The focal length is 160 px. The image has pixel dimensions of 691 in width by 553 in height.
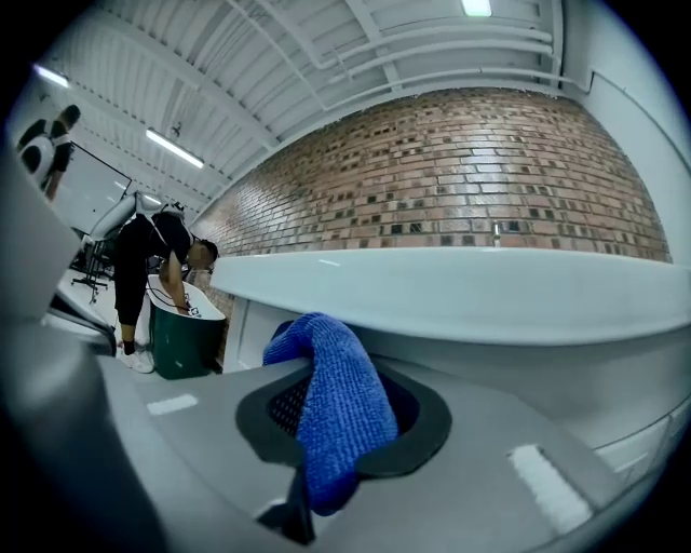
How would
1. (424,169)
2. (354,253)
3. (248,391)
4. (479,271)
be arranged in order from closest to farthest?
1. (248,391)
2. (479,271)
3. (354,253)
4. (424,169)

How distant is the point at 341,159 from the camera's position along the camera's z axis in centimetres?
98.5

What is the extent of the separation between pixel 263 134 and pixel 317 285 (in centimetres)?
280.6

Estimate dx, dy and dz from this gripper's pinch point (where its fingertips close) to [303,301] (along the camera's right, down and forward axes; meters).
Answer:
(-0.024, -0.033, 0.006)

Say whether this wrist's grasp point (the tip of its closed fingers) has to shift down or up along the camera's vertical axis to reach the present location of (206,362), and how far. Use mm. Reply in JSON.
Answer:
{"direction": "down", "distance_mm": 637}

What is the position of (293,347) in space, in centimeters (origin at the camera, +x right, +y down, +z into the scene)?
(-3.7, 5.0, 10.2)

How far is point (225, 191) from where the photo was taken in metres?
2.591

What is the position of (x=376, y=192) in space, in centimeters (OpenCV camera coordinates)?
(14.0, -40.4, 76.2)

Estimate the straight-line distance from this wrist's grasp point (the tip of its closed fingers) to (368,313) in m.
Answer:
0.040

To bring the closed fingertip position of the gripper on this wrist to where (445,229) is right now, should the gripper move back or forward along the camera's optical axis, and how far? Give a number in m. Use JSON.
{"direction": "forward", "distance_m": 0.455}

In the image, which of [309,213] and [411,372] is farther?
[309,213]

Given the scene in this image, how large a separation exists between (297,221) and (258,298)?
96.4 centimetres

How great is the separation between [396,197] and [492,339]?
76.5 centimetres

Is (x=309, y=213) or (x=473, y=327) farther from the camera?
(x=309, y=213)

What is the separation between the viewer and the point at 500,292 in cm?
6.1

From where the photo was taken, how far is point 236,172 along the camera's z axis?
2440 mm

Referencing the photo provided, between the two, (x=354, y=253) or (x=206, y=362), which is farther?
(x=206, y=362)

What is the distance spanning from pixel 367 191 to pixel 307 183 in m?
0.556

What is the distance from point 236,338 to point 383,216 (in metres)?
0.692

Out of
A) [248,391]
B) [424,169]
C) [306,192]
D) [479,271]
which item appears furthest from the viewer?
[306,192]

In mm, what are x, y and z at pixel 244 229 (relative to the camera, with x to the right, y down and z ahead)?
(-1017, -433, 1420)

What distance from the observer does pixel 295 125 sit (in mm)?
1673

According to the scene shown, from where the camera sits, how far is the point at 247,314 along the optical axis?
0.719 feet

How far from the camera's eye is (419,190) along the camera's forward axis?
0.653 m

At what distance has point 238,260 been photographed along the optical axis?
0.183 meters

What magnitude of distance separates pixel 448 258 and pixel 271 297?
0.432 feet

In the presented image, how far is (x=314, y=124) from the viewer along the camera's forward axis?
1.478 metres
